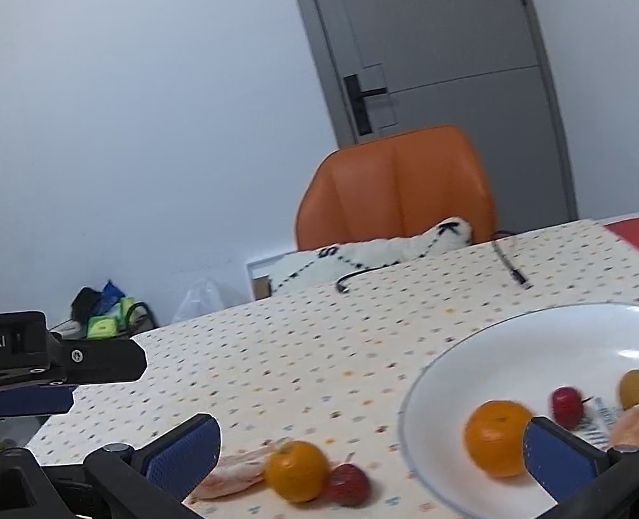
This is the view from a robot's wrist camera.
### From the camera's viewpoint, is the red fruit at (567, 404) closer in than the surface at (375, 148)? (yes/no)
yes

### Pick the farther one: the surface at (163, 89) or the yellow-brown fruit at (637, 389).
surface at (163, 89)

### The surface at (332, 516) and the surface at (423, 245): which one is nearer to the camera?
surface at (332, 516)

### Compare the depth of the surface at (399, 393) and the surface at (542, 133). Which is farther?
surface at (542, 133)

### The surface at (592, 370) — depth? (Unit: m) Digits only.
0.27

